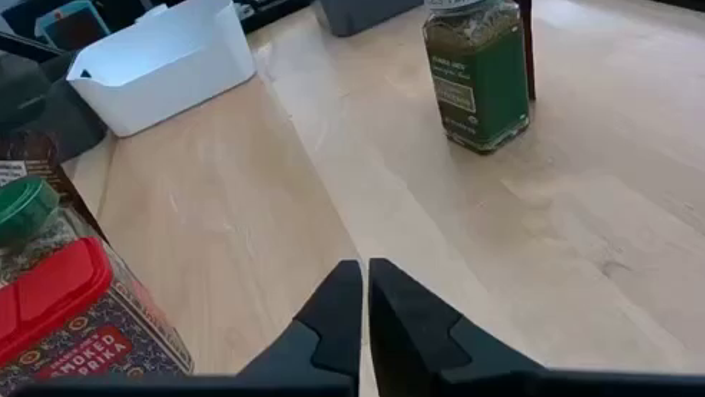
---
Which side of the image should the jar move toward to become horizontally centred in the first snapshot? Left
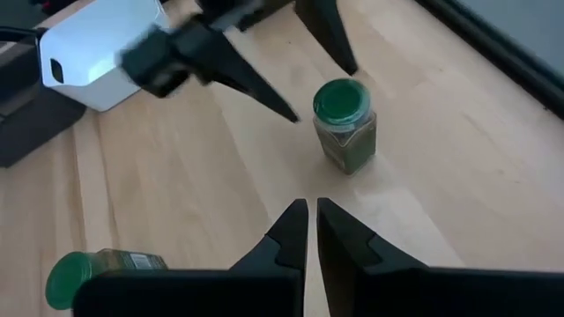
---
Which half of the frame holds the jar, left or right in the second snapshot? Left
